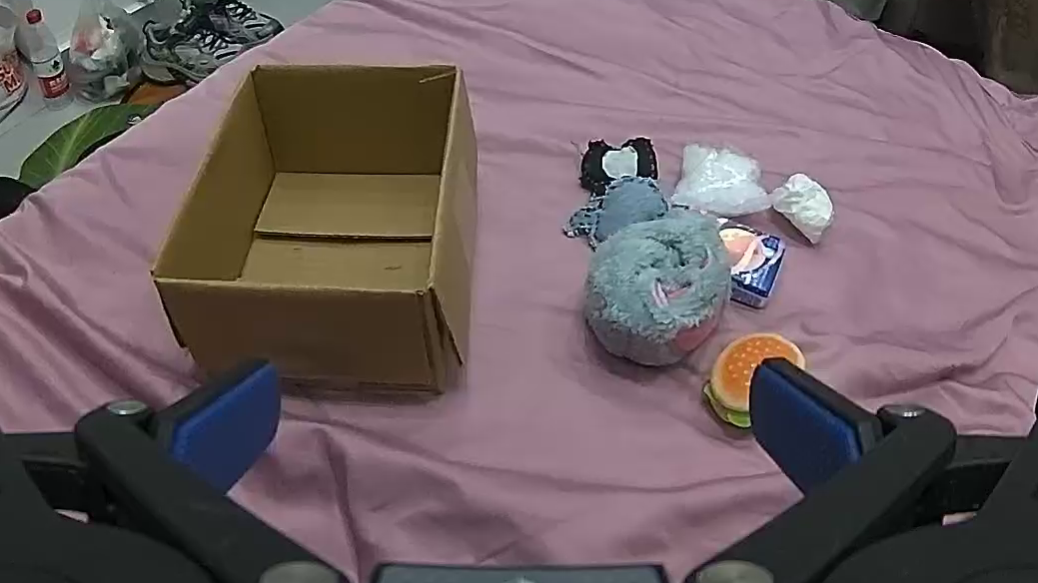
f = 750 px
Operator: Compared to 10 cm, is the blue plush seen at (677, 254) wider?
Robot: No
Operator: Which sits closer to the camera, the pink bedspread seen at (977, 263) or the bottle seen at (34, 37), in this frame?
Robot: The pink bedspread
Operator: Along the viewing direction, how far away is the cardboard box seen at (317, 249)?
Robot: 49.4 cm
